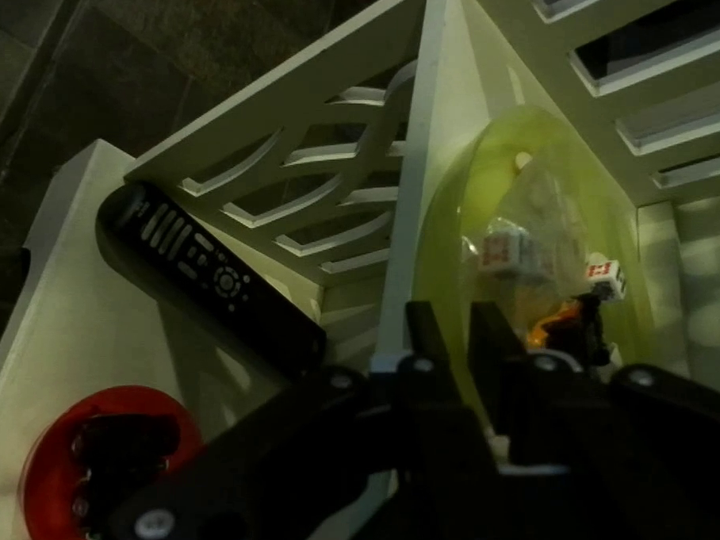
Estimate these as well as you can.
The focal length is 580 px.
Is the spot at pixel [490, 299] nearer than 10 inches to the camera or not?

Yes

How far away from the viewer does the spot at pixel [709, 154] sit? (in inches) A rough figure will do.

13

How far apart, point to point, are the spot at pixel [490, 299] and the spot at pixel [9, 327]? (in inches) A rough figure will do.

13

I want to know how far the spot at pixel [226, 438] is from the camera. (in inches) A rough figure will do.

4

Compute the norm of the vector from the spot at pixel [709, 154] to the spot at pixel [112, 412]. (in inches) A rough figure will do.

15

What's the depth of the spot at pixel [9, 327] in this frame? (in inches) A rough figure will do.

15

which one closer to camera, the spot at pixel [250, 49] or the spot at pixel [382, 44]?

spot at pixel [382, 44]

